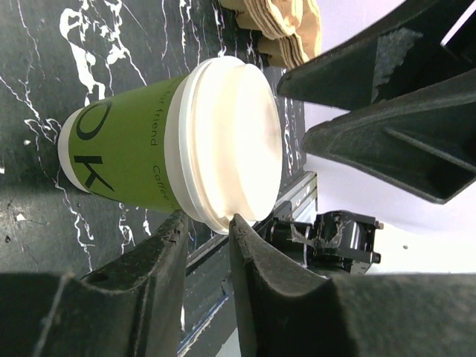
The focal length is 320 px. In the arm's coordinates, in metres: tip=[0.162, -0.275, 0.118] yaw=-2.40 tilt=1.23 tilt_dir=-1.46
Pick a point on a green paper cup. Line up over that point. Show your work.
Green paper cup: at (170, 146)
Going straight down, the gripper lands at: (62, 207)
Gap right in the picture ≈ -0.028 m, after correcting for the viewing angle (in raw pixels, the point is right of the landing spot)
Gap up in the picture ≈ 0.031 m
Picture right, in the arm's axes = (cos(yaw), sin(yaw)) = (cos(-2.40), sin(-2.40)) = (-0.737, -0.675)
Picture up, in the arm's axes = (-sin(yaw), cos(yaw)) = (0.675, -0.737)
Move = gap right · picture right + gap up · picture up = -0.028 · (-0.737, -0.675) + 0.031 · (0.675, -0.737) = (0.042, -0.004) m
Goal = tip + move = (0.162, -0.275) + (0.042, -0.004) = (0.204, -0.279) m
Distance to move = √(0.042² + (-0.004)²) = 0.042 m
Lined up to begin with (within 0.02 m)? 0.042 ≥ 0.02, so no
